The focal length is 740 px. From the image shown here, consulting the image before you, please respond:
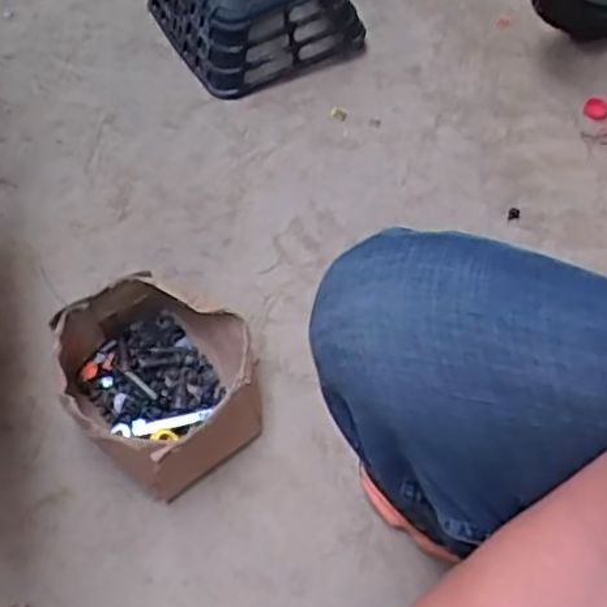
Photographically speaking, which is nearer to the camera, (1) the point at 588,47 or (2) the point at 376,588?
(2) the point at 376,588

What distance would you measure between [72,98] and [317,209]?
432 millimetres

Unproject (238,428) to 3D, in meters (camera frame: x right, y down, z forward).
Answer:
(-0.065, 0.120, 0.727)

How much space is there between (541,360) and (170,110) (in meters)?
0.83

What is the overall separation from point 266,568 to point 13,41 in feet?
3.01

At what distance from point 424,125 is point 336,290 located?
0.72 m

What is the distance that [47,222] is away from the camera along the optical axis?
3.040ft

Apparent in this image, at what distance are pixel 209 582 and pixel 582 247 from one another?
56.2 cm

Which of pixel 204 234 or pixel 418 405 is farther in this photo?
pixel 204 234

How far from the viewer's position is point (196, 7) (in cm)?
101.8

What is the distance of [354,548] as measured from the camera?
0.73 metres

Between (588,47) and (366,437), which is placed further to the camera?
(588,47)

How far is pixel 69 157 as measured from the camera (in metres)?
0.99

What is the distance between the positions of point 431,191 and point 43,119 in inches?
22.29

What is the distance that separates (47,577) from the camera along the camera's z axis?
688mm

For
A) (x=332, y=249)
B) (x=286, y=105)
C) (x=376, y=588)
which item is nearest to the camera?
(x=376, y=588)

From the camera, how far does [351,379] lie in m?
0.35

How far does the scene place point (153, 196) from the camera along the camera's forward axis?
0.96 m

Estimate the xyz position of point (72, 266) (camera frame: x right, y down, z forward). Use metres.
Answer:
(-0.290, -0.046, 0.902)

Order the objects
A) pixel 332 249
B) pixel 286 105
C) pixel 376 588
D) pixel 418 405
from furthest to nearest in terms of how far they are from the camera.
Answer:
pixel 286 105 > pixel 332 249 > pixel 376 588 > pixel 418 405

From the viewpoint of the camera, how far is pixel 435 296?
0.33 m

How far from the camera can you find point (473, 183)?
3.146 ft

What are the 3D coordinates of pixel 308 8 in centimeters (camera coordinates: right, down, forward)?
(0.8, -43.7, 106.0)
